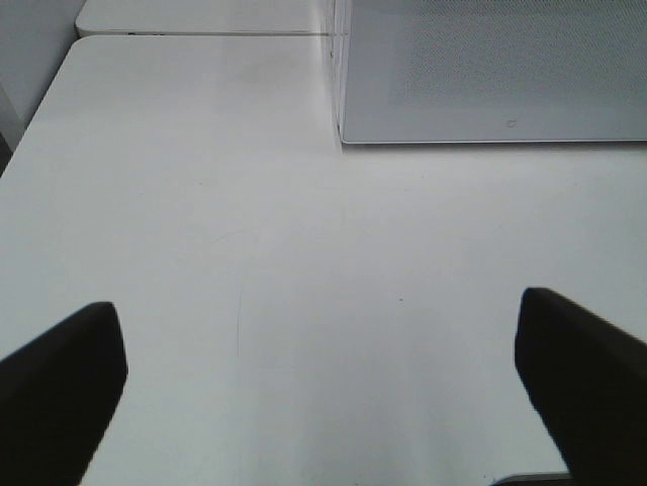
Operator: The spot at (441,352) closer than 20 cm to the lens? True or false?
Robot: False.
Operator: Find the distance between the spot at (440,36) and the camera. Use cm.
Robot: I'd say 44 cm.
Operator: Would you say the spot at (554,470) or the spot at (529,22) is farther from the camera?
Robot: It would be the spot at (529,22).
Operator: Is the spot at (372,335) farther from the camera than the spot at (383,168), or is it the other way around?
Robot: That's the spot at (383,168).
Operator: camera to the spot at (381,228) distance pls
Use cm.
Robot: 47 cm.
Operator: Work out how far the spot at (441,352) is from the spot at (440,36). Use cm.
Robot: roughly 27 cm
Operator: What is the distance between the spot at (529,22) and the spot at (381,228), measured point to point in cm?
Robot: Just about 22 cm.
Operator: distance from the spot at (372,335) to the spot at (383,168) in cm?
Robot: 19 cm or so.
